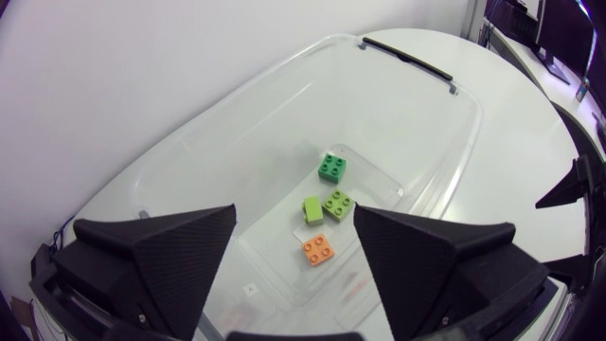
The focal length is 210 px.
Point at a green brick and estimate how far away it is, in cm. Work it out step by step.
Location: (331, 168)
Opposite edges: (326, 181), (337, 156)
Apparent size = √((337 - 326)² + (181 - 156)²) = 27 px
Real size ≈ 4.0 cm
Depth = focal length · real size / apparent size = 210 · 4.0 / 27 = 31.1 cm
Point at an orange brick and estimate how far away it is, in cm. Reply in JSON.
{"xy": [319, 248], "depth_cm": 24.4}
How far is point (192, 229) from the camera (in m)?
0.066
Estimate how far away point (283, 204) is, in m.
0.306
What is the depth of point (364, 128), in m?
0.359
